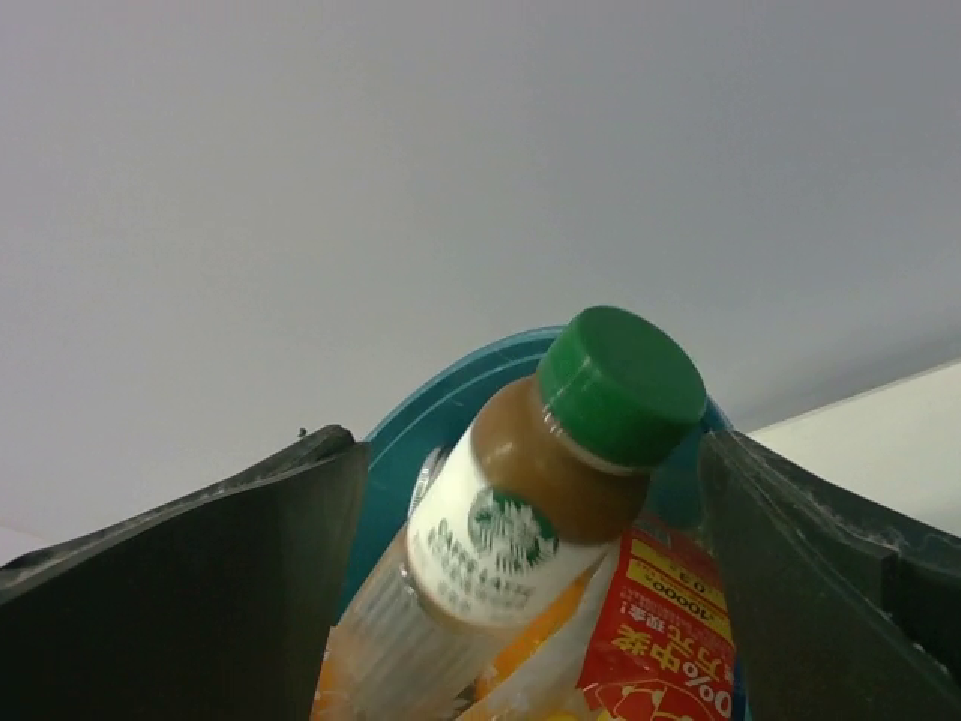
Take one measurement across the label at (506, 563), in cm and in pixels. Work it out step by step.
Actual size: about 4.9 cm
Endpoints: (427, 493), (551, 603)
Size in the image = sqrt((551 - 427)^2 + (603 - 493)^2) = 166 px
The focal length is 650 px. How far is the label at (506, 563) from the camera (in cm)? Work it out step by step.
Distance from the camera = focal length * actual size / size in the image = 650 * 4.9 / 166 = 19.2 cm
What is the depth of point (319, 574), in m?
0.118
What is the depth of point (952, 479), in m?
0.388
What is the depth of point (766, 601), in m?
0.106
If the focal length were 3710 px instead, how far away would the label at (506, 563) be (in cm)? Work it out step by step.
Distance from the camera = focal length * actual size / size in the image = 3710 * 4.9 / 166 = 109.5 cm
